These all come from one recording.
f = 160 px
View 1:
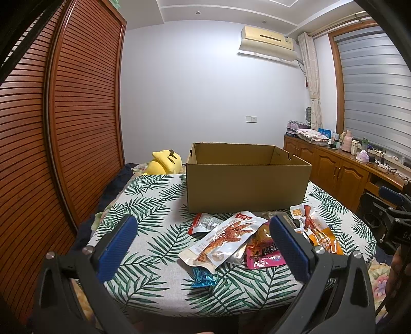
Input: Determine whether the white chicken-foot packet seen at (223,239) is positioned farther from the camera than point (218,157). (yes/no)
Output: no
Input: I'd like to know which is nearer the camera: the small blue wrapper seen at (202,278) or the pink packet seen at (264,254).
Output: the small blue wrapper
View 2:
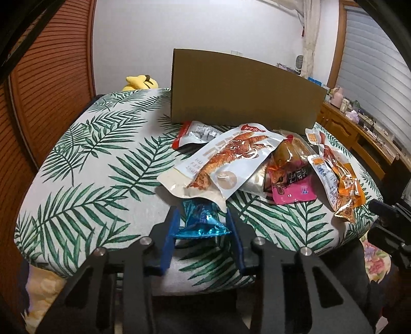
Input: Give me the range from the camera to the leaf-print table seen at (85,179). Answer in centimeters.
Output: approx. 13.9 cm
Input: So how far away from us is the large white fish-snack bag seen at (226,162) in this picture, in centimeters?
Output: approx. 15.4 cm
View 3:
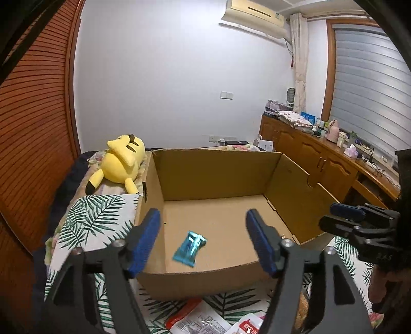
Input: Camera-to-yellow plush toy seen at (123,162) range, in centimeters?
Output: approx. 74.7 cm
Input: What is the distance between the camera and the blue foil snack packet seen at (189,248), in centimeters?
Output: approx. 23.9 cm
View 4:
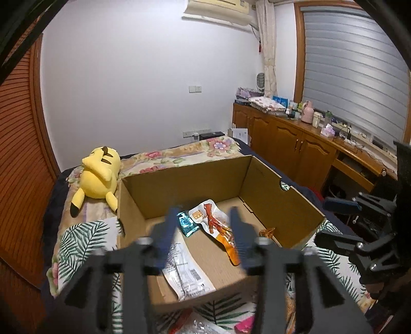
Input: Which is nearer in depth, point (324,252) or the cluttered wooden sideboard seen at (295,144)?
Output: point (324,252)
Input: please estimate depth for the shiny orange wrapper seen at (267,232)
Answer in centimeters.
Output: approx. 31.2 cm
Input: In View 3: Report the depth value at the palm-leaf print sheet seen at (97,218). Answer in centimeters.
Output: approx. 27.2 cm
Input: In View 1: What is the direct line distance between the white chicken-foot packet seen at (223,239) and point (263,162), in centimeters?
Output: approx. 39.1 cm
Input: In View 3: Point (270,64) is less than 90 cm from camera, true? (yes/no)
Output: no
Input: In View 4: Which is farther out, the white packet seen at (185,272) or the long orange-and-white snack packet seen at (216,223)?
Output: the long orange-and-white snack packet
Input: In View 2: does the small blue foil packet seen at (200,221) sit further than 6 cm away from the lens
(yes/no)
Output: yes
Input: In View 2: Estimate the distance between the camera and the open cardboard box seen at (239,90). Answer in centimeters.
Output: approx. 21.8 cm
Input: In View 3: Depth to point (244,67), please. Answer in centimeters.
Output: approx. 167.6 cm
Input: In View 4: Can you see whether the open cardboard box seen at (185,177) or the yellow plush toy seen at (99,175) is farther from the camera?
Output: the yellow plush toy
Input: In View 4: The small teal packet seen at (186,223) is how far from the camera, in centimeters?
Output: approx. 33.0 cm
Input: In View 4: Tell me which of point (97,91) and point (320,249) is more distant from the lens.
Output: point (97,91)
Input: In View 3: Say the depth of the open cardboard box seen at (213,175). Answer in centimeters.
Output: approx. 34.5 cm
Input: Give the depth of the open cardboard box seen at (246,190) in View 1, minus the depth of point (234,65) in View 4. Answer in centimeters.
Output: -145.5 cm
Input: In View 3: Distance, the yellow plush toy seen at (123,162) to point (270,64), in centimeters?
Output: approx. 219.7 cm
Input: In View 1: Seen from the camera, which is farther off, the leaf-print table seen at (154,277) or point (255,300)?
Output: the leaf-print table seen at (154,277)
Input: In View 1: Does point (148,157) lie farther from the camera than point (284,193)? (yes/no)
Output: yes
